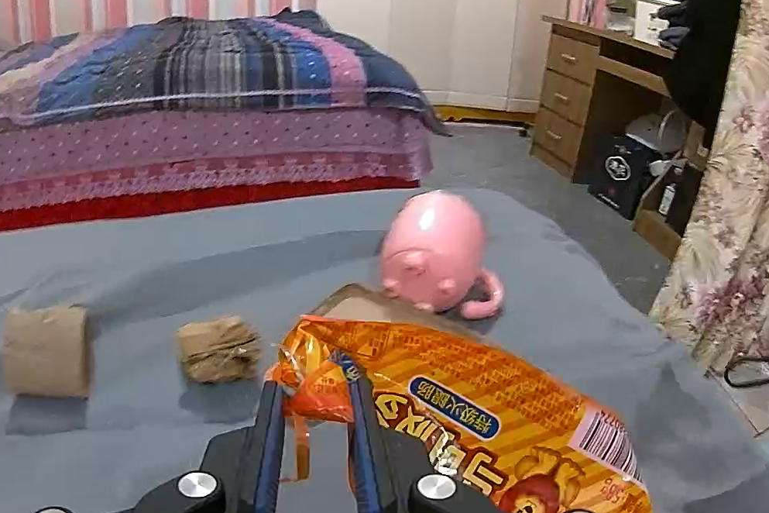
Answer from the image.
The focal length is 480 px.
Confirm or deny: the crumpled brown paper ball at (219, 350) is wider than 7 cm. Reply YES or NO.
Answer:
NO
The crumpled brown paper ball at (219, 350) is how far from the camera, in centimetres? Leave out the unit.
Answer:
27.3
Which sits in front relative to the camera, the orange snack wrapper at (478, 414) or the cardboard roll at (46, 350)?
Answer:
orange snack wrapper
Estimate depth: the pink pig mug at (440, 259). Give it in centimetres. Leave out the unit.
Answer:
32.1
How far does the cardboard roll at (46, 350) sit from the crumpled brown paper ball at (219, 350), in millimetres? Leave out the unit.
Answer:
106
